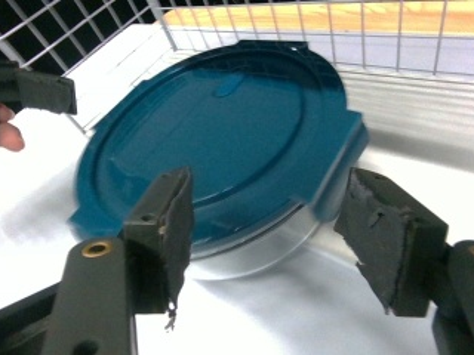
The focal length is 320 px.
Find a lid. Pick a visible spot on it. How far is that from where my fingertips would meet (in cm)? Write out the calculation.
Where the fingertips would meet: pixel (261, 196), depth ≈ 11.2 cm
Lid: pixel (240, 114), depth ≈ 16.3 cm
Ahead = object depth − fingertip depth = 16.3 − 11.2 = 5.1 cm
Right of the fingertips ≈ -0.7 cm
Down from the fingertips ≈ -3.8 cm
Total distance = √(ahead² + right² + down²) = √(5.1² + (-0.7)² + (-3.8)²) = 6.4 cm
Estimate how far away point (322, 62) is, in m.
0.166
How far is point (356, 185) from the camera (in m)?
0.091
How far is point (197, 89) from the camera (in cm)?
19.0
